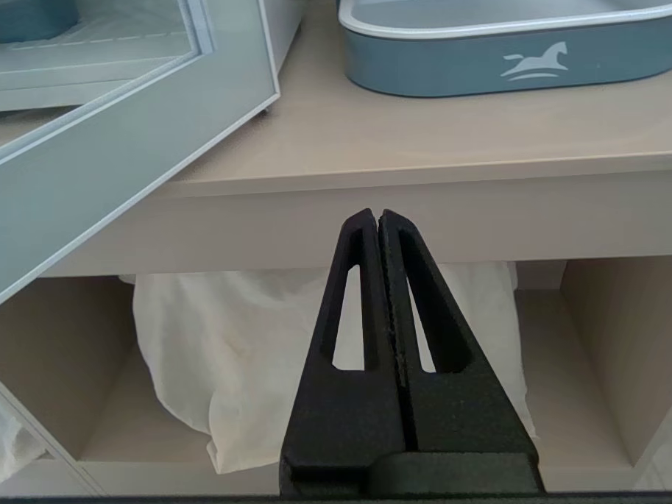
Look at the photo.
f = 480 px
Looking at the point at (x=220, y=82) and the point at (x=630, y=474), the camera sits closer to the point at (x=220, y=82).
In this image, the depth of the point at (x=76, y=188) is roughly 25.7 centimetres.
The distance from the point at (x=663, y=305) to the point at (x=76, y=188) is 62.3 centimetres.
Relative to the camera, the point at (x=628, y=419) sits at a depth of 65.5 centimetres.
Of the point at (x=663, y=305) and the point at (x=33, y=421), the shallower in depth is the point at (x=663, y=305).
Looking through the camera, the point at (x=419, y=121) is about 40.6 centimetres away.
